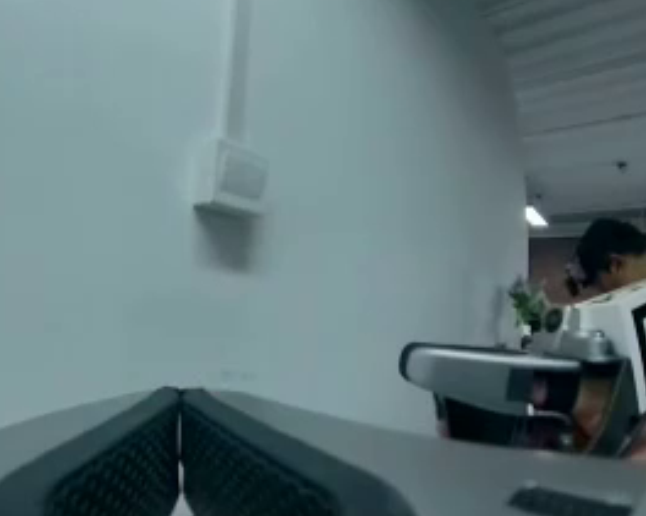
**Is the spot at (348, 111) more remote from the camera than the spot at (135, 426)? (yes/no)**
yes

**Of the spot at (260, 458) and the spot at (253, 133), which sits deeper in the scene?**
the spot at (253, 133)

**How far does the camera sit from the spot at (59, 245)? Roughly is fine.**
0.31 meters

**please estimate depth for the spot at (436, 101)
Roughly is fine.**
1.09 meters

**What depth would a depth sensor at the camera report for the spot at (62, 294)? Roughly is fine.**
0.32 meters

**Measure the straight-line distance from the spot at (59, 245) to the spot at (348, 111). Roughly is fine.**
0.59 meters

